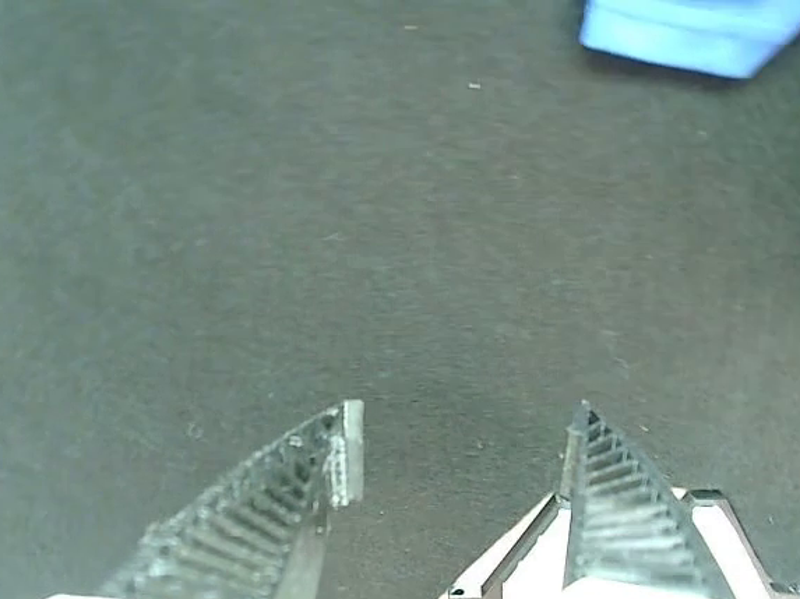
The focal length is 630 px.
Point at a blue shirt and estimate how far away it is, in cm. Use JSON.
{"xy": [693, 30], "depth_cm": 19.3}
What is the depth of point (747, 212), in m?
0.222
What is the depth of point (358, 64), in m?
0.206
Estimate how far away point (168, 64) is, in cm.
20.9
